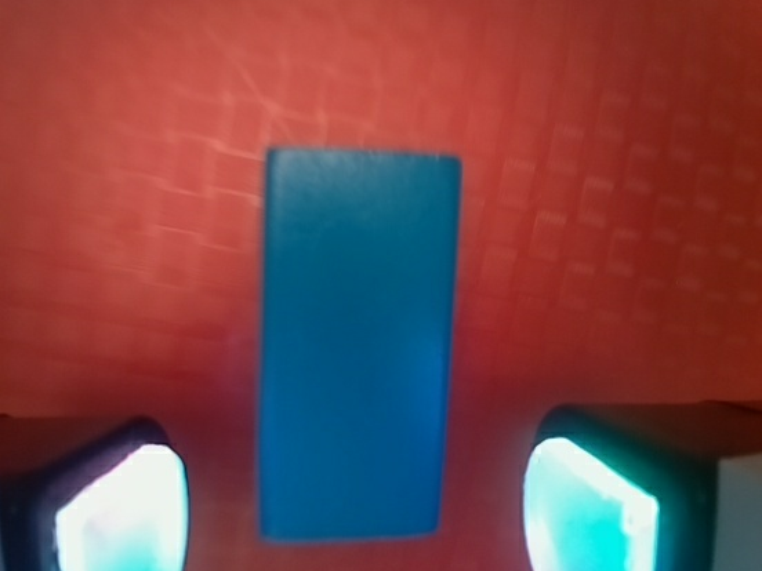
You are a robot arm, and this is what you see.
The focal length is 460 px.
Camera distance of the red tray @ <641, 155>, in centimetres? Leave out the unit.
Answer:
8.5
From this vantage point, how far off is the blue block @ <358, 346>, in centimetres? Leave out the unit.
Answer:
6.7
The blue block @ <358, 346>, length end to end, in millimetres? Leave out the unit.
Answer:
59
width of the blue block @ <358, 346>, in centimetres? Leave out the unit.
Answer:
2.8
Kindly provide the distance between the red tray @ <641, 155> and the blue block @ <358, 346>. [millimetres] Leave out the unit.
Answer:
68
